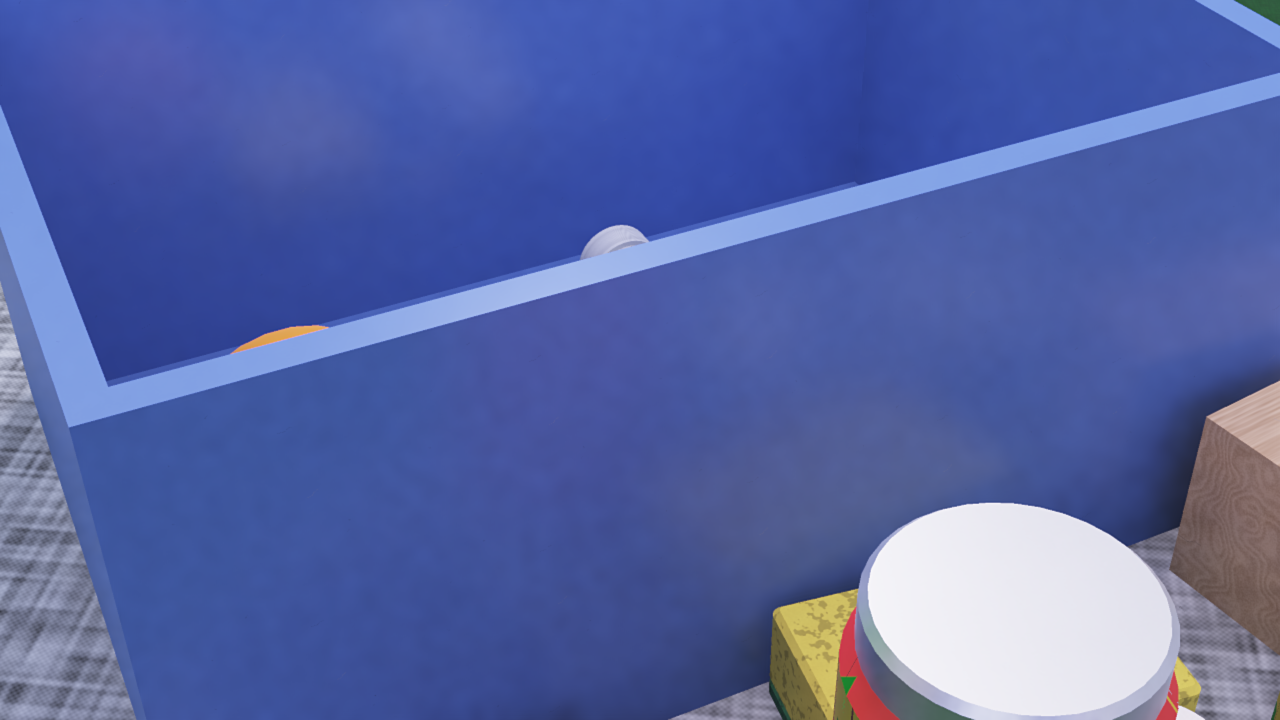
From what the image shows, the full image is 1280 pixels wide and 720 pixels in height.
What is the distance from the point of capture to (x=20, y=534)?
60.2 cm

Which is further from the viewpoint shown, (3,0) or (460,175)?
(460,175)

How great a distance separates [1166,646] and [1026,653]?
0.029 metres

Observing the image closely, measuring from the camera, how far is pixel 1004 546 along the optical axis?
0.369m

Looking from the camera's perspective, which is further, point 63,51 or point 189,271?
point 189,271

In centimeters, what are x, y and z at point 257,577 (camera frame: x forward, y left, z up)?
(42.6, 9.5, -5.4)

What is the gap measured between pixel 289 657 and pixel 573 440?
3.67 inches

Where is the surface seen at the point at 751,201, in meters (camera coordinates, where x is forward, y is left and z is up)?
(0.765, -0.050, 0.071)

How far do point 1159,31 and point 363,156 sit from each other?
0.977ft

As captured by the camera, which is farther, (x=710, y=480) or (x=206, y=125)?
(x=206, y=125)

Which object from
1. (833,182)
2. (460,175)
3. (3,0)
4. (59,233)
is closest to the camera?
(3,0)

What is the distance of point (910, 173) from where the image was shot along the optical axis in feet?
1.522

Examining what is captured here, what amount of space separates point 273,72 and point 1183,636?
37.5 centimetres

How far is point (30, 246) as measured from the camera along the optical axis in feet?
1.436

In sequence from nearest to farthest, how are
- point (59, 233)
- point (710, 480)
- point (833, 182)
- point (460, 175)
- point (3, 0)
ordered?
point (710, 480) → point (3, 0) → point (59, 233) → point (460, 175) → point (833, 182)

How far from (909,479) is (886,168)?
10.54 inches

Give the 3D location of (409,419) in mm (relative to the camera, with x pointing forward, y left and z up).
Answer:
(420, 57, -15)

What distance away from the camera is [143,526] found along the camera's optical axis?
1.319ft

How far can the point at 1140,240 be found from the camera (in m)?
0.506

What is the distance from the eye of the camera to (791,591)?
523 mm

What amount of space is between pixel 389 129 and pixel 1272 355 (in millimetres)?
334

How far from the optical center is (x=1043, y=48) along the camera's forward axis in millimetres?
630

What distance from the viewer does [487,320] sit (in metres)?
0.414
